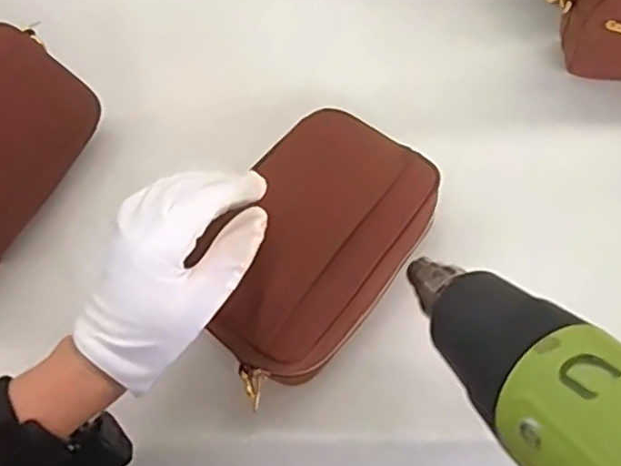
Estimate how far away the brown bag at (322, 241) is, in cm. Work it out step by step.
Edge pixels: (429, 161), (253, 409)
Physical span ~ 21.8 cm
Apparent span = sqrt((429 - 253)**2 + (409 - 161)**2) = 304 px
Focal length ~ 640 px
Distance from the camera = focal length * physical span / apparent span = 640 * 21.8 / 304 = 45.9 cm
